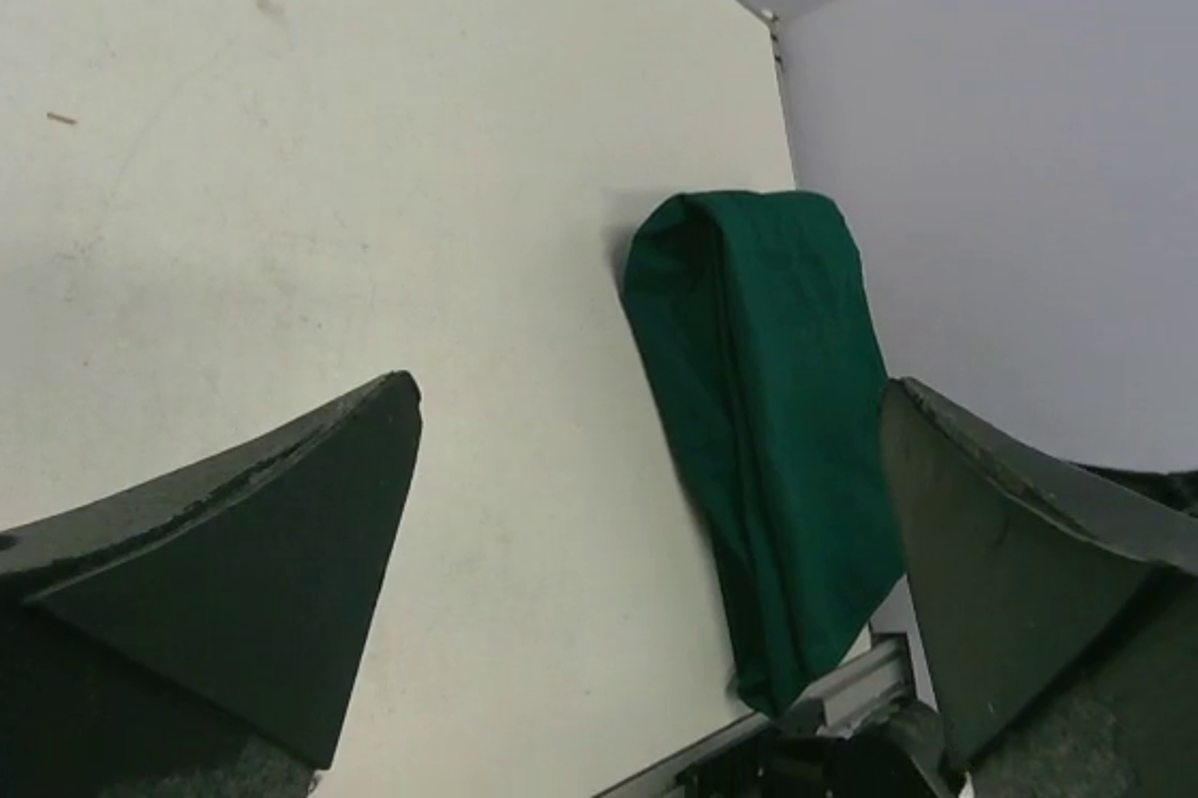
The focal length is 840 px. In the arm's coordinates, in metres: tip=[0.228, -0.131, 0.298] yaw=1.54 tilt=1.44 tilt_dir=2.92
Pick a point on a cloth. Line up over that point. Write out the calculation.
Cloth: pixel (743, 285)
Going straight down, the gripper lands at: (33, 536)
Error right in the image: about 0.342 m
Error up in the image: about 0.218 m
Image right, in the arm's axes = (cos(yaw), sin(yaw)) = (cos(1.54), sin(1.54)) = (0.031, 1.000)
Image up, in the arm's axes = (-sin(yaw), cos(yaw)) = (-1.000, 0.031)
Move = error right * image right + error up * image up = 0.342 * (0.031, 1.000) + 0.218 * (-1.000, 0.031) = (-0.207, 0.349) m
Target = tip + move = (0.228, -0.131) + (-0.207, 0.349) = (0.021, 0.218) m
Length of the move = sqrt((-0.207)^2 + 0.349^2) = 0.406 m
Lined up before moving (within 0.02 m)? 0.406 >= 0.02, so no
